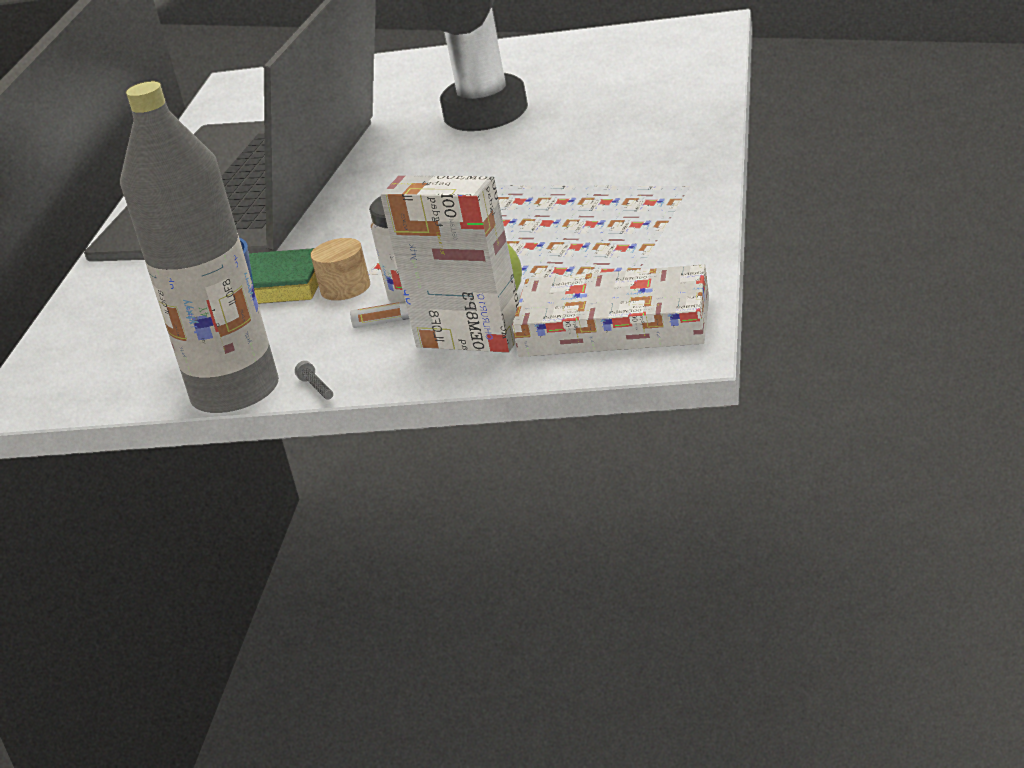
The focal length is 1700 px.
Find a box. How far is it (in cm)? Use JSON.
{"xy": [612, 311], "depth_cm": 157.2}
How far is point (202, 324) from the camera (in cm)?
155.9
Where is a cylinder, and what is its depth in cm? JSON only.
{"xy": [340, 269], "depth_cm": 174.4}
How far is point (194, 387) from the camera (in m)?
1.605
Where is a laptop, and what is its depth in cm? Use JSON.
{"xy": [297, 131], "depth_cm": 187.8}
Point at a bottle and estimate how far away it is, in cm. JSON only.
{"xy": [194, 259], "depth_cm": 152.6}
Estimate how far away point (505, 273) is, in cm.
159.2
